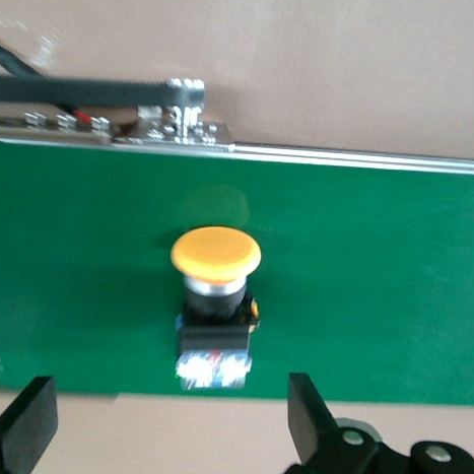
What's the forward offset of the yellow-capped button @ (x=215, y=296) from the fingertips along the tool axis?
2.2 cm
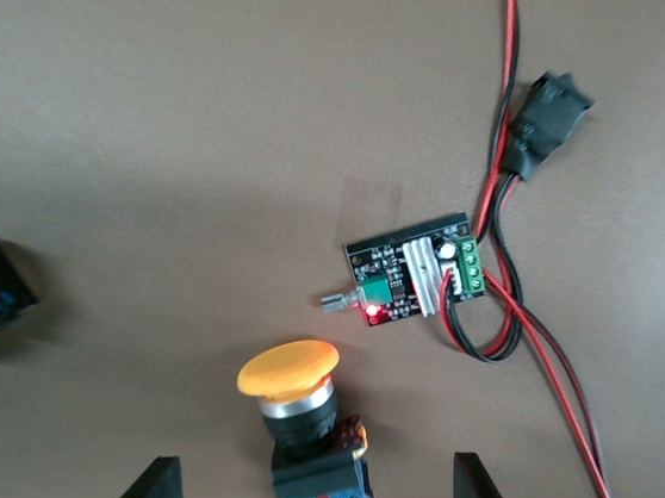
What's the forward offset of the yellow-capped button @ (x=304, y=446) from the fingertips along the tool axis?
1.0 cm
